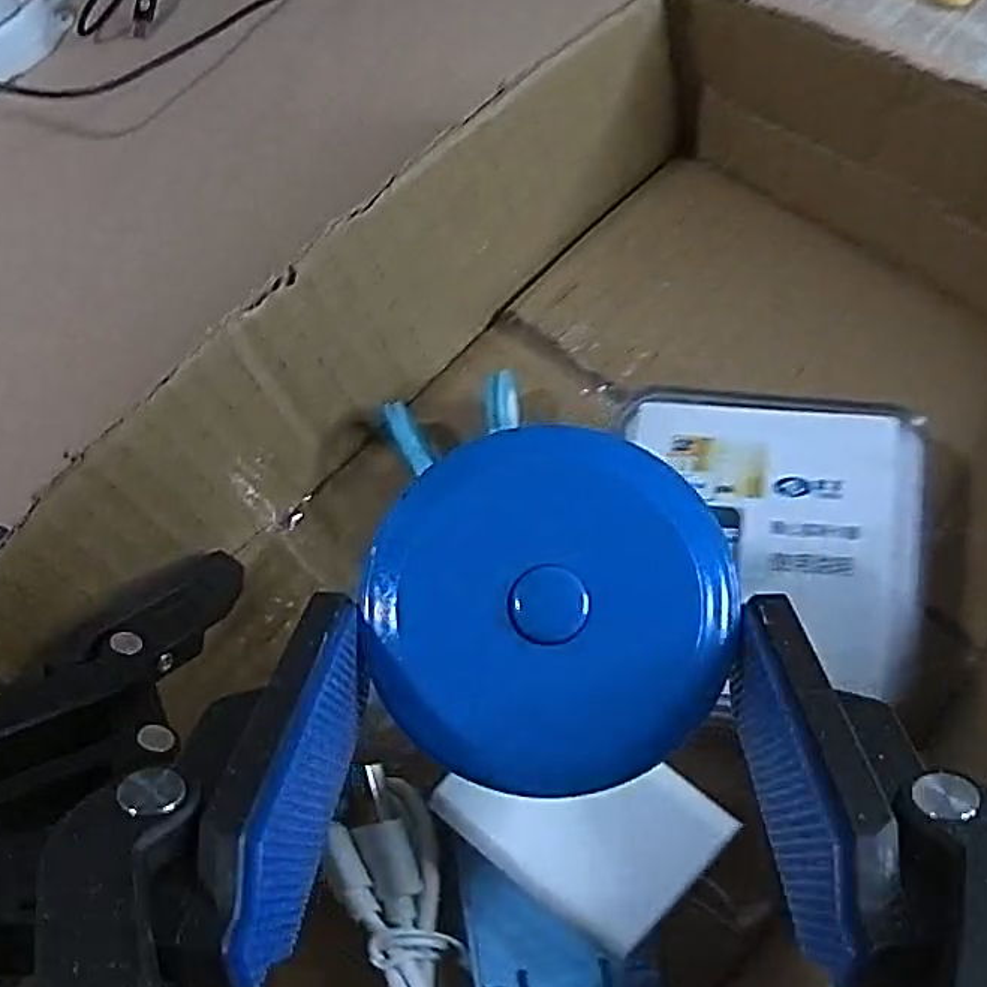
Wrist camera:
distance from camera to the cardboard box? Use inches.
=> 10.5 inches.
Check whether the width of the blue round disc is under 0.91 inches.
=> No.
